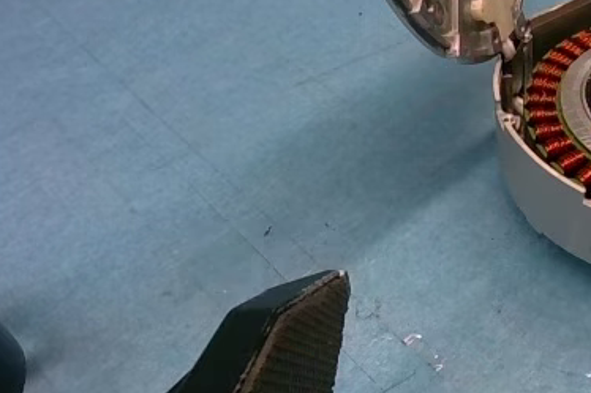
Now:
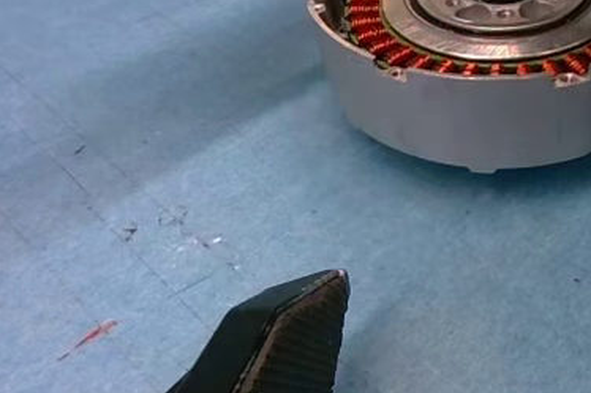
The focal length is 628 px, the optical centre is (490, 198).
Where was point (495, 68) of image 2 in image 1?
out of view
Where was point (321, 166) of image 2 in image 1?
[497, 260]
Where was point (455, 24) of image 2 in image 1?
out of view
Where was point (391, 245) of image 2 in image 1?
[575, 350]
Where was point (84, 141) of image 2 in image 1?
[270, 221]
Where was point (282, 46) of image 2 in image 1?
[437, 122]
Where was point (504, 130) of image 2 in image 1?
out of view
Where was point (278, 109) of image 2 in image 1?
[446, 194]
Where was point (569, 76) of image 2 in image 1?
out of view
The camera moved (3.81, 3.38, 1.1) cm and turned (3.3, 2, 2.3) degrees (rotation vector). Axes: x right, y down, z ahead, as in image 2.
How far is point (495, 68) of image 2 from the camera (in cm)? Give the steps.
Same point in image 1: out of view, so can't triangulate
Estimated depth ≈ 13.5 cm
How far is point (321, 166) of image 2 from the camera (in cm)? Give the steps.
Same point in image 1: (497, 260)
Lens distortion: small
With the camera's turn undone = (497, 260) rotated by (-3.3, -2, -2.3) degrees = (478, 297)
Parallax in x = 478 − 321 = 157 px
Pixels from centre = 478 − 490 = -12 px
Depth = (focal length × move right − pixels from centre × move ahead) ÷ parallax = (628 × 3.81 − (-12) × 1.1) ÷ 157 = (2392.68 − (-13.2)) ÷ 157 = 2405.88 ÷ 157 = 15.3 cm
